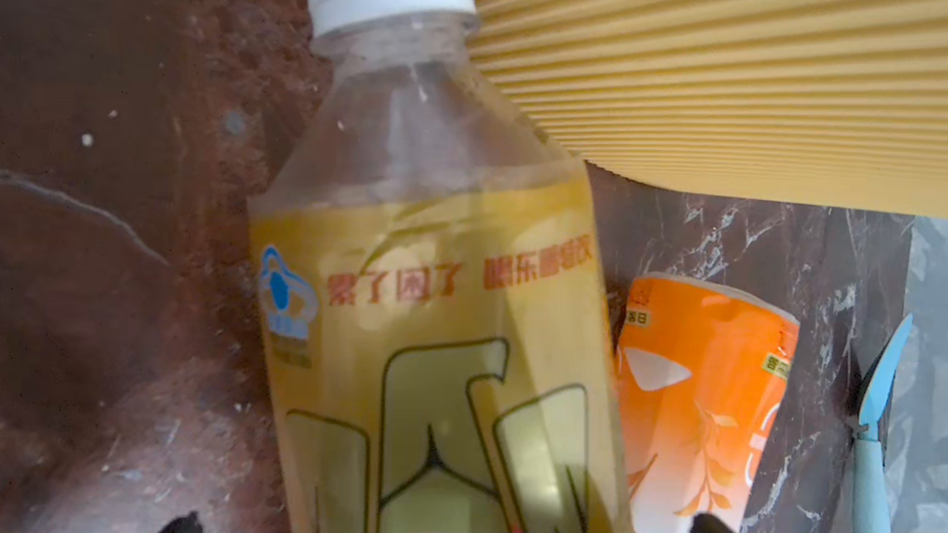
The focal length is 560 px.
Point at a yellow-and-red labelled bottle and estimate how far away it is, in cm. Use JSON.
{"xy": [436, 334], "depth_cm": 8.2}
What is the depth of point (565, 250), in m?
0.090
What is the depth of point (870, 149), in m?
0.112
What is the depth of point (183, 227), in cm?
11.3
